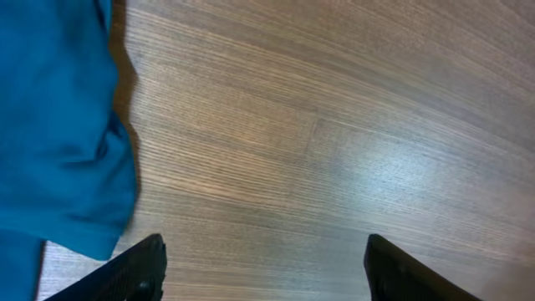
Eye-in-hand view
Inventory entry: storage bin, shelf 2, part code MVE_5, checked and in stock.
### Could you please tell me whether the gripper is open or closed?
The gripper is open.

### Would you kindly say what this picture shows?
The picture shows a blue cloth on a brown wood-grain surface, with the dark tips of a gripper at the bottom edge.

### What forward distance along the gripper's axis separates the fingertips from the bright blue cloth garment at (50,125)?
9.8 centimetres

### In the left-right direction, how far is the bright blue cloth garment at (50,125) from the fingers?
Left 14.5 centimetres

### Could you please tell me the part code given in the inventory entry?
The part code is MVE_5.

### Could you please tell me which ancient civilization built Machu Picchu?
The Inca

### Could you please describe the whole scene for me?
A piece of blue fabric lies along the left side of a brown surface with a wood-grain pattern. Two dark gripper fingers reach in from the bottom edge, and a soft patch of light reflects off the surface on the right. The rest of the surface is bare.

